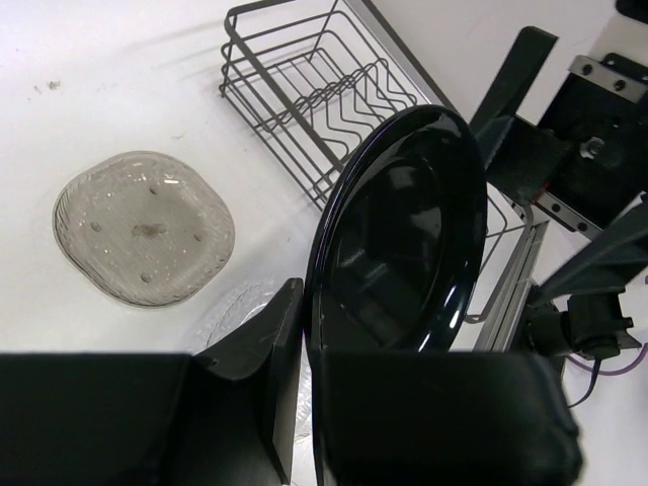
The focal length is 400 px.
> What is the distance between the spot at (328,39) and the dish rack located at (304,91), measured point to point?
I get 142 millimeters.
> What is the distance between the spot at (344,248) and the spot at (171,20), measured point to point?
I get 459 millimeters.
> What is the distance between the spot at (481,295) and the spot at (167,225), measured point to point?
I get 459 millimeters.
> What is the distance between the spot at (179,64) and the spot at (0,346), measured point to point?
I get 344 millimeters.
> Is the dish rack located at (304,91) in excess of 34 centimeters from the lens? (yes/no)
Yes.
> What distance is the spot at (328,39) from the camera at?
The camera is 638 millimeters from the spot at (328,39).
